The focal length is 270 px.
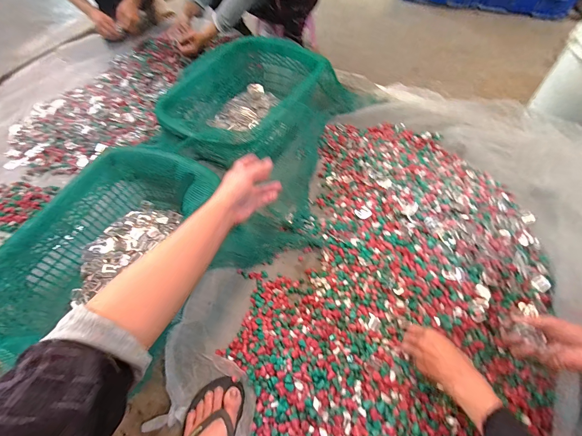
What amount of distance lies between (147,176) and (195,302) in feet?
1.174

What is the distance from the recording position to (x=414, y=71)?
1339 millimetres

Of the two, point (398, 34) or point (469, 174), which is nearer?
point (469, 174)

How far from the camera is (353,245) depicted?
2.123 ft

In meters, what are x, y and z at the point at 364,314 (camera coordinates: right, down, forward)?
(0.154, 0.204, 0.576)

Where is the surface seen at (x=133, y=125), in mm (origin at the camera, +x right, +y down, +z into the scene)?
(-525, -308, 915)

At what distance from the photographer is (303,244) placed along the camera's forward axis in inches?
26.76

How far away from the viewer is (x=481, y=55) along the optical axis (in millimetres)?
1342

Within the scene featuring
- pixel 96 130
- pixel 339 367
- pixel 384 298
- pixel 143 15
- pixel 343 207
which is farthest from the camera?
pixel 143 15

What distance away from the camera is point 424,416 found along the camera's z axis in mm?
476

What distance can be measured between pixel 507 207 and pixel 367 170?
33.9 centimetres

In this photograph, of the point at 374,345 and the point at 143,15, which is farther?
the point at 143,15

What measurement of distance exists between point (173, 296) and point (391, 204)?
538 mm

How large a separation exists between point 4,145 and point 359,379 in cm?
139.7

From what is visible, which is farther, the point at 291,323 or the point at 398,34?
the point at 398,34

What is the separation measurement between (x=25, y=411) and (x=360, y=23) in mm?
1974

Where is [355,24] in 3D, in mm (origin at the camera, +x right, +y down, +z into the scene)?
(371, -1124, 1589)

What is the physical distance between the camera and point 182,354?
1.787ft

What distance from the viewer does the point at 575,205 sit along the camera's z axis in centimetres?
63.8

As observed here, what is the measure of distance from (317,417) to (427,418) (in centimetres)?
19.1

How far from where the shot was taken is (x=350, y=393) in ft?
1.625

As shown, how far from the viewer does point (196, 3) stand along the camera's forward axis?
1.207 m

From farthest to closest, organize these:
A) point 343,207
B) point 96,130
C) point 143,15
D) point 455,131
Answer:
point 143,15 → point 96,130 → point 455,131 → point 343,207
